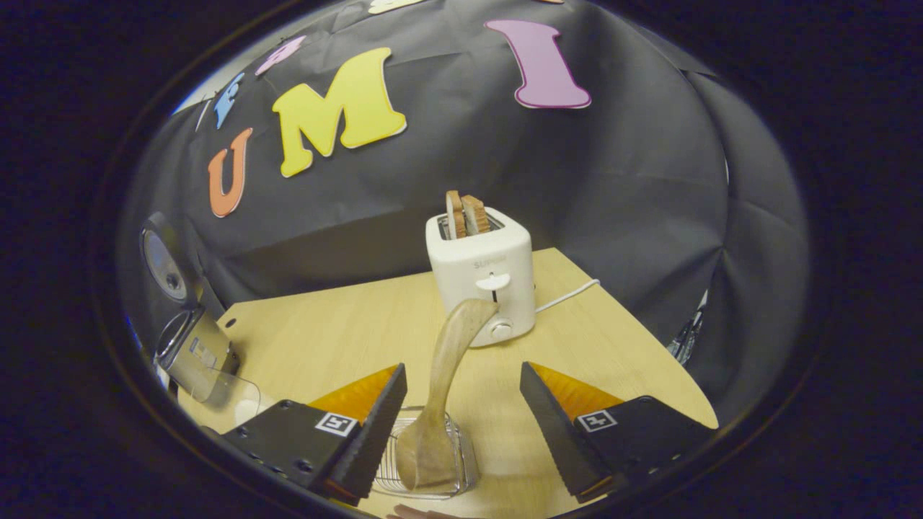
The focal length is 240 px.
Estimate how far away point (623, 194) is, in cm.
38.0
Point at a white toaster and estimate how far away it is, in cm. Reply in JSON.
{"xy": [482, 262], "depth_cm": 25.2}
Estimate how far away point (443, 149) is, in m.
0.376
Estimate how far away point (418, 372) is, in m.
0.288
